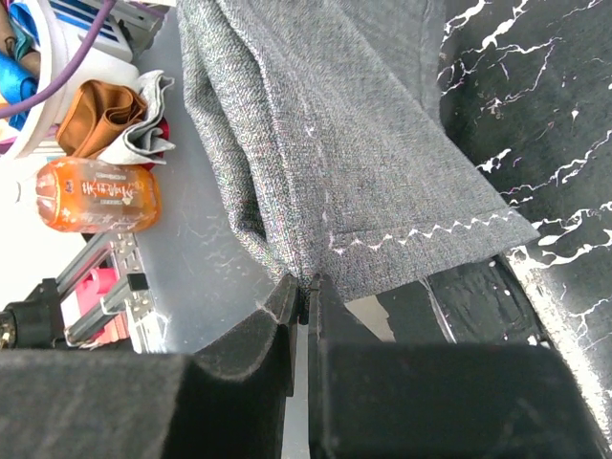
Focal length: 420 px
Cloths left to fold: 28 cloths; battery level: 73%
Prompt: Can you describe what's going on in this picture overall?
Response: A dark gripper is pinching a piece of grey fabric above a grey surface, next to a black surface with white marble-like veins. On the left there is a clutter of items, including a white container, folded brown and pale cloths, and something with metal bars and pink parts.

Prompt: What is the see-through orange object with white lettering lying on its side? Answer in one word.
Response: Bottle

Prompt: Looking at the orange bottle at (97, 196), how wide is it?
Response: about 10.1 cm

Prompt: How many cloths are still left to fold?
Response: There are 28 cloths left to fold.

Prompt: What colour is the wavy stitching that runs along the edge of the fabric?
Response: The wavy stitching is white.

